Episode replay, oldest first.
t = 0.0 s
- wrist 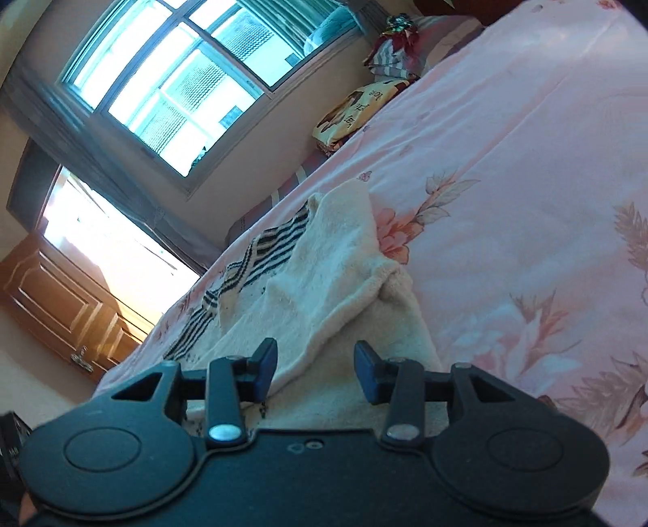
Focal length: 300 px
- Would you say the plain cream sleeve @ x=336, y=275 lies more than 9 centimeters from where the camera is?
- Yes
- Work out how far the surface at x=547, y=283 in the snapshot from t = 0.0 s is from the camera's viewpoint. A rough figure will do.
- Looks like 12 centimeters.
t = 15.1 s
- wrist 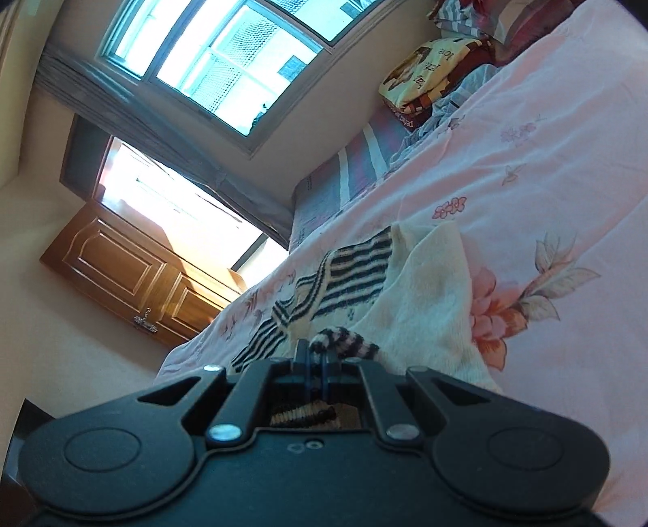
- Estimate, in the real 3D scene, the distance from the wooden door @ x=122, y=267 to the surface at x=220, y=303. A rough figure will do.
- Around 87 centimeters.
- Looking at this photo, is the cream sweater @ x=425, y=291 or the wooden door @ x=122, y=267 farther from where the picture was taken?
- Probably the wooden door.
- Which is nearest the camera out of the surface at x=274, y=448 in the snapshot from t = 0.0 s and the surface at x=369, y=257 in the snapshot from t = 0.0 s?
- the surface at x=274, y=448 in the snapshot from t = 0.0 s
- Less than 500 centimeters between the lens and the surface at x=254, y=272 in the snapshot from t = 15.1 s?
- Yes
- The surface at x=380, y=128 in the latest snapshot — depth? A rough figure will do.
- 131 centimeters or so.
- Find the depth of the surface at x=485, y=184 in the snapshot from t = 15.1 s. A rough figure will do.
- Close to 23 centimeters.
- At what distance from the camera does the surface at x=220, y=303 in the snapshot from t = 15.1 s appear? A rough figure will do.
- Depth: 241 centimeters.
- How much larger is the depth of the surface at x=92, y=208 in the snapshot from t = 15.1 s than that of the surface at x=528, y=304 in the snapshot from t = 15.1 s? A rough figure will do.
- The surface at x=92, y=208 in the snapshot from t = 15.1 s is farther by 176 centimeters.
